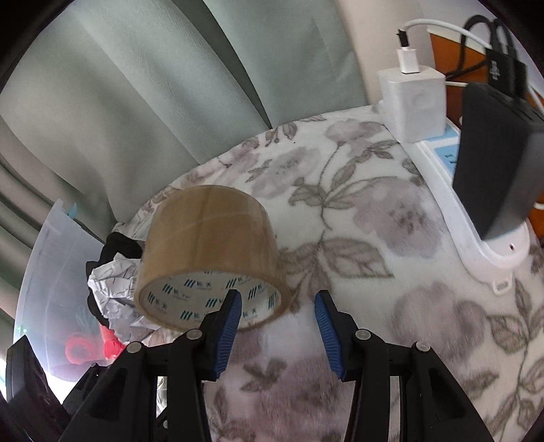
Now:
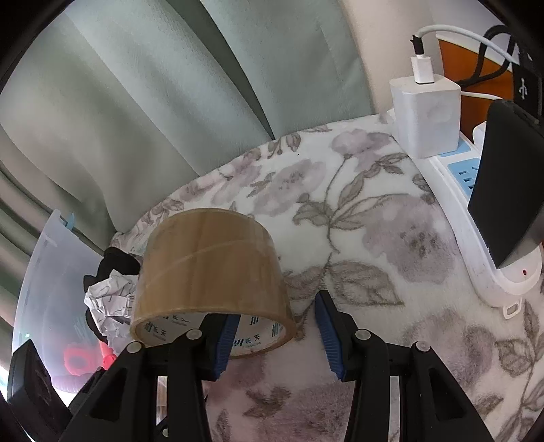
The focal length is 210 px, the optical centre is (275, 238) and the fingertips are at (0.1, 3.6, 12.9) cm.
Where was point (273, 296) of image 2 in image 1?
[270, 263]
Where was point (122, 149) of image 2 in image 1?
[125, 140]
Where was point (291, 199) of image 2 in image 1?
[287, 183]
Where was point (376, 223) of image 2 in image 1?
[367, 203]
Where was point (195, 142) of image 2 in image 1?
[196, 133]
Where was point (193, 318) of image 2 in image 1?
[194, 295]
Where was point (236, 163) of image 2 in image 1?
[235, 151]
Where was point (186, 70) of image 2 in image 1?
[188, 65]
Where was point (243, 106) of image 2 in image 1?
[242, 98]
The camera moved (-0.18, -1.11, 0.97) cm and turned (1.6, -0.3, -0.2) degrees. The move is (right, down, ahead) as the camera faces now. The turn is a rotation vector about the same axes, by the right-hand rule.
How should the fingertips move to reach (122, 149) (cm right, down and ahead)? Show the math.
In image 1: (125, 140)
Lens distortion: too large to triangulate
Depth ≈ 20.4 cm
Right of the camera ≈ -20.1 cm
Down from the camera ≈ -11.8 cm
Offset = (right, down, depth) - fingertips = (-20.1, -11.8, 20.4) - (0.1, 3.6, 12.9) = (-20.2, -15.4, 7.5) cm
Is that point where the fingertips would close? no
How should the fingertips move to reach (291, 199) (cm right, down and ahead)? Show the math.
In image 1: (287, 183)
Lens distortion: small
Corrected for the turn = (287, 183) rotated by (-1.6, 0.3, 0.2) degrees = (288, 189)
Disparity in y = 189 - 199 = -10 px
Pixels from centre = 189 - 238 = -49 px
Depth = (focal length · move down - pixels from centre · move ahead) / disparity = (210 · (-1.11) - (-49) · 0.97) / (-10) = (-233.1 - (-47.53)) / (-10) = -185.57 / (-10) = 18.6 cm
Right of the camera = (x - centre x) · depth / focal length = (291 - 275) · 18.6 / 210 = 1.4 cm
Down from the camera = (y - centre y) · depth / focal length = (199 - 238) · 18.6 / 210 = -3.5 cm
Offset = (right, down, depth) - fingertips = (1.4, -3.5, 18.6) - (0.1, 3.6, 12.9) = (1.3, -7.1, 5.7) cm
Is that point where the fingertips would close? no
